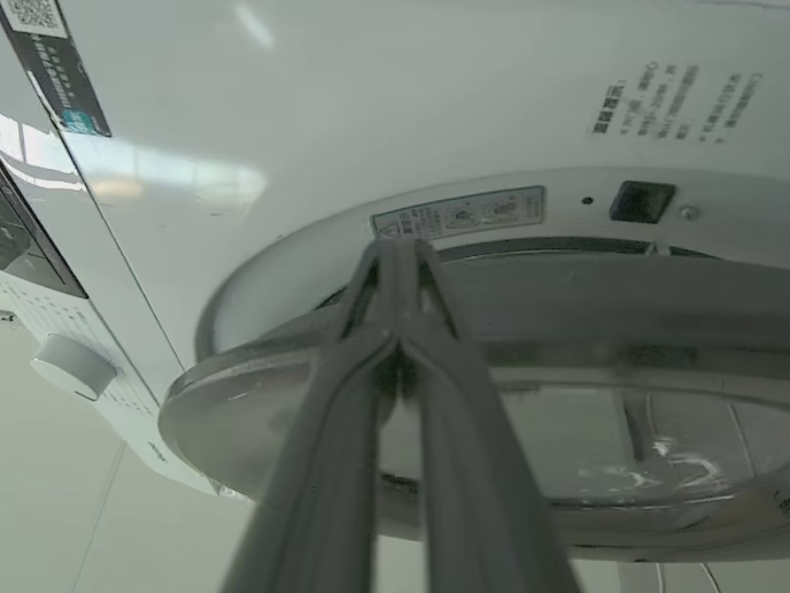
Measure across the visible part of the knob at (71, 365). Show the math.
Physical span ≈ 5.2 cm
Endpoints: (39, 347), (107, 385)
Apparent span = √((107 − 39)² + (385 − 347)²) = 78 px
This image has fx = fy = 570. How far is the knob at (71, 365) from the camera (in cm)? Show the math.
Depth = focal length × physical span ÷ apparent span = 570 × 5.2 ÷ 78 = 38.0 cm
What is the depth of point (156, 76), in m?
0.207
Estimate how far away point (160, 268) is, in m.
0.298
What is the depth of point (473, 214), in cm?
27.2
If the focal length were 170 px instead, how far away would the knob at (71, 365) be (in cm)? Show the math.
Depth = focal length × physical span ÷ apparent span = 170 × 5.2 ÷ 78 = 11.3 cm
